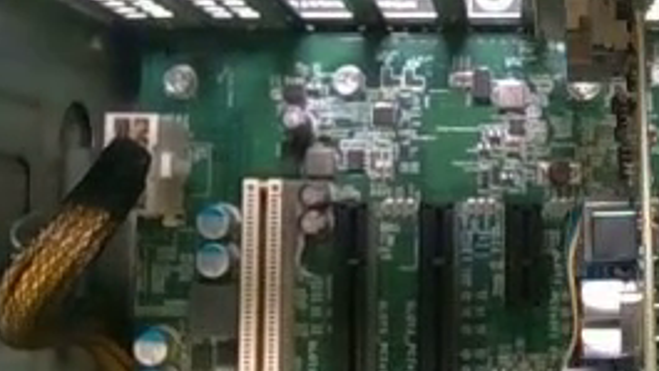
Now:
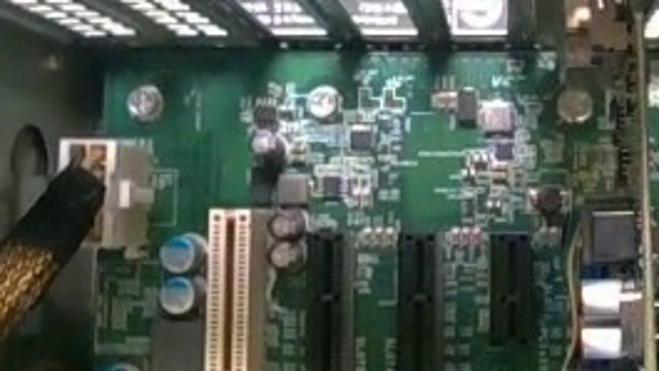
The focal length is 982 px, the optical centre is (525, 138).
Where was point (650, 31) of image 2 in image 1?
[653, 13]
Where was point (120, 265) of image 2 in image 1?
[158, 232]
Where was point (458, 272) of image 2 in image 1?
[474, 239]
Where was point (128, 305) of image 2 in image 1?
[166, 269]
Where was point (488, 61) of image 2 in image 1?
[502, 42]
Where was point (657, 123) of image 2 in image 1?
out of view
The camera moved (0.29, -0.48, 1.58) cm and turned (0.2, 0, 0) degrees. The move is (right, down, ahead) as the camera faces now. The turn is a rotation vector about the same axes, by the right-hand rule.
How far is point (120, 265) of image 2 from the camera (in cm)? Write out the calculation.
Same point in image 1: (158, 232)
Lens distortion: small
With the camera's turn undone = (158, 232) rotated by (-0.2, 0, 0) degrees = (158, 235)
Shift in x = 158 - 120 = 38 px
Pixels from centre = 158 - 525 = -367 px
Depth = (focal length × move right - pixels from centre × move ahead) / shift = (982 × 0.29 - (-367) × 1.58) / 38 = (284.78 - (-579.86)) / 38 = 864.64 / 38 = 22.8 cm
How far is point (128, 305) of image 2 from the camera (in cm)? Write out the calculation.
Same point in image 1: (166, 269)
Lens distortion: small
With the camera's turn undone = (166, 269) rotated by (-0.2, 0, 0) degrees = (166, 272)
Shift in x = 166 - 128 = 38 px
Pixels from centre = 166 - 525 = -359 px
Depth = (focal length × move right - pixels from centre × move ahead) / shift = (982 × 0.29 - (-359) × 1.58) / 38 = (284.78 - (-567.22)) / 38 = 852 / 38 = 22.4 cm
